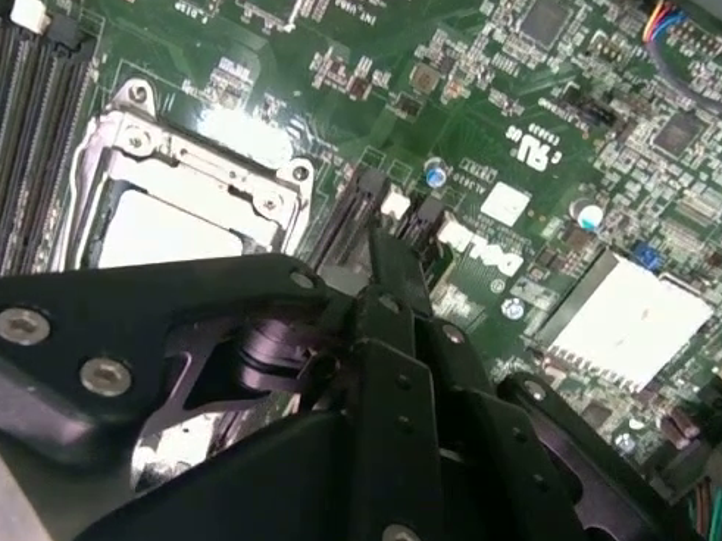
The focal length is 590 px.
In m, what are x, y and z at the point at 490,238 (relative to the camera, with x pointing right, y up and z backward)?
(0.045, 0.011, -0.206)

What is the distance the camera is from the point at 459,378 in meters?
0.114

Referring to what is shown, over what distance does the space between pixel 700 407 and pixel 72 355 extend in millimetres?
250

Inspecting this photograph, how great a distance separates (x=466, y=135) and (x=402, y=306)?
84 mm

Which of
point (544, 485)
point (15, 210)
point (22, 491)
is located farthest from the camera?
point (15, 210)

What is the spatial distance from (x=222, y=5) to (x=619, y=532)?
0.165 meters

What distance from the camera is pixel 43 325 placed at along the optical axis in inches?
2.83

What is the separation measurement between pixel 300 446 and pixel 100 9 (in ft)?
0.497

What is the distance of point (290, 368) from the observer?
114 millimetres

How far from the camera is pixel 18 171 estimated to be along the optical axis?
19.0cm

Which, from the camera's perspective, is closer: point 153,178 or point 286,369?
point 286,369

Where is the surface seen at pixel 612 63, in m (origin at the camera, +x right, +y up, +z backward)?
(0.076, 0.063, -0.180)

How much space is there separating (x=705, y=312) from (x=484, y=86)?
0.116m

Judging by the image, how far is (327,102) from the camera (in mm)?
184

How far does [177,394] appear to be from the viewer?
0.312 ft

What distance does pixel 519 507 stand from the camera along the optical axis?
0.254ft

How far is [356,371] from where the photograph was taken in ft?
0.313

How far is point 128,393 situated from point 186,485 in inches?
0.52

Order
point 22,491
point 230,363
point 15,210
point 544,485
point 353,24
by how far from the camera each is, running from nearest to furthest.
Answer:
point 22,491 → point 544,485 → point 230,363 → point 353,24 → point 15,210

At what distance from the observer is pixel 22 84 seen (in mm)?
176

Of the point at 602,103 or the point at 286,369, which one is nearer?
the point at 286,369

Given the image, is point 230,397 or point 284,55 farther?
point 284,55

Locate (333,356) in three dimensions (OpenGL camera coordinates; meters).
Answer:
(-0.006, -0.017, -0.115)
